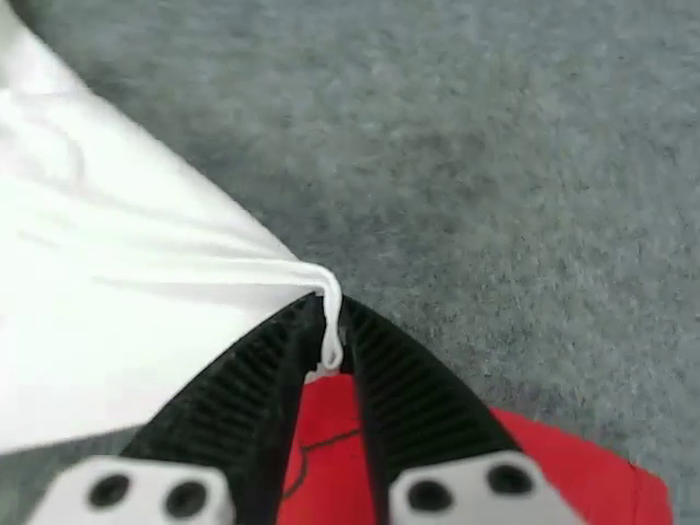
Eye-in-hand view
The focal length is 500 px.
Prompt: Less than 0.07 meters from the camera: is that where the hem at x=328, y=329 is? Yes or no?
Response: No

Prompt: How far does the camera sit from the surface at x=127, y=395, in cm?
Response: 16.3 centimeters

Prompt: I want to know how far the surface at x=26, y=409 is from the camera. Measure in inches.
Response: 6.4 inches

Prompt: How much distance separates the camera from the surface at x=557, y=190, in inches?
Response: 10.3 inches

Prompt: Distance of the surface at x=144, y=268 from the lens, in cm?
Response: 16.6 centimeters

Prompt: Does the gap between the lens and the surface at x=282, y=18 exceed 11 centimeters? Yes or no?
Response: Yes

